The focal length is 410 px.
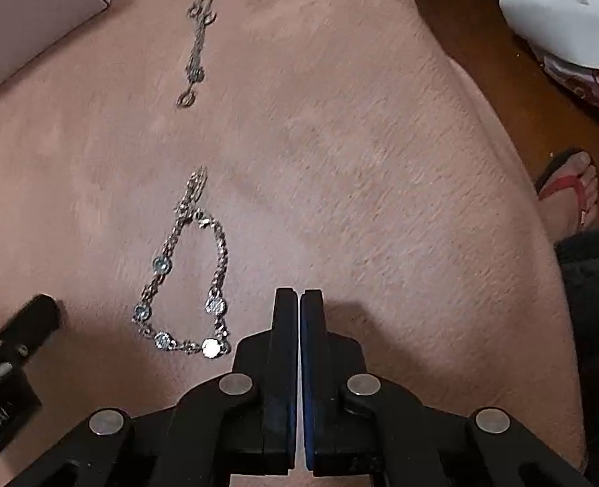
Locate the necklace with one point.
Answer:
[205,22]

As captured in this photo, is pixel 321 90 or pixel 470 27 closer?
pixel 321 90

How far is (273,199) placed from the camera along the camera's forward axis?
157 mm

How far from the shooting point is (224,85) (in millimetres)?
170

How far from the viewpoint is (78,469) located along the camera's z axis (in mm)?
57

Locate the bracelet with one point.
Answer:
[185, 284]

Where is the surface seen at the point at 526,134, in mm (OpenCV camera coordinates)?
(342, -156, 539)

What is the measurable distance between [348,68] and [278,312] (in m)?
0.102

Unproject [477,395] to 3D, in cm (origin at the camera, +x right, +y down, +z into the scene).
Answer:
(6.2, 5.5, 12.9)

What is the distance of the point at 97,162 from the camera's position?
0.606 feet

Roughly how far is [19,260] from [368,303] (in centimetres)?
18.6

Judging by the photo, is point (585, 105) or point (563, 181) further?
point (585, 105)

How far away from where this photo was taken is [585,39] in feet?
1.272

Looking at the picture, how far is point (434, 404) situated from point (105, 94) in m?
0.209

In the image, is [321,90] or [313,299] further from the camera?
[321,90]

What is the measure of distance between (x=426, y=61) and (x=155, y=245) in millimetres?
135

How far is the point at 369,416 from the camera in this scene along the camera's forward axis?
0.253ft

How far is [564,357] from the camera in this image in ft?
0.409

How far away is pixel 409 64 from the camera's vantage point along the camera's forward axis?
14.9 cm
